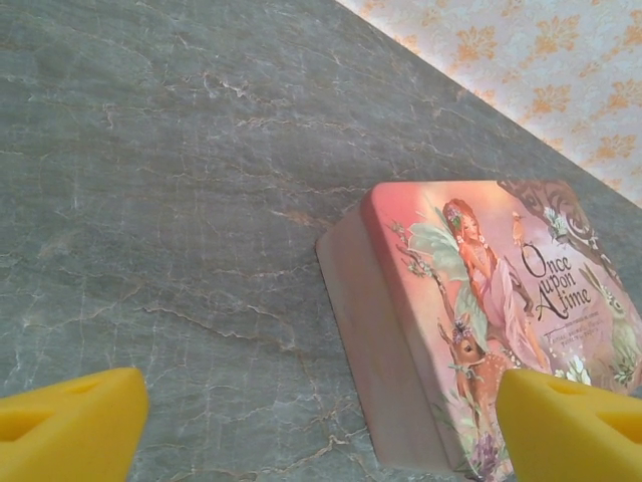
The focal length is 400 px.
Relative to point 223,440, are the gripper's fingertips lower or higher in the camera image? In the camera image, the gripper's fingertips appear higher than point 223,440.
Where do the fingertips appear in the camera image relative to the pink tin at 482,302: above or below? In the camera image, the fingertips are below the pink tin at 482,302.
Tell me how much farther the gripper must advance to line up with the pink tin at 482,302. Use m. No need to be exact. Something like 0.14 m.
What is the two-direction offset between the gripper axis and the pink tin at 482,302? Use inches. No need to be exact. Move the gripper 4 in to the right and 3 in down.
